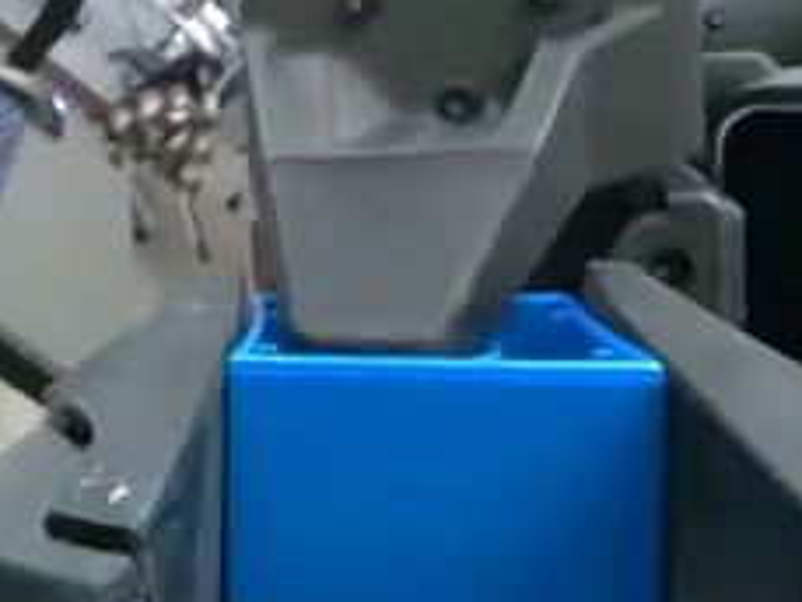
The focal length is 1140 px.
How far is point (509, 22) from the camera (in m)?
0.142
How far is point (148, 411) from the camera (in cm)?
7.4
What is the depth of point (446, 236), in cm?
10.4
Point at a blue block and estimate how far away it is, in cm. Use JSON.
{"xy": [443, 435], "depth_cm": 7.8}
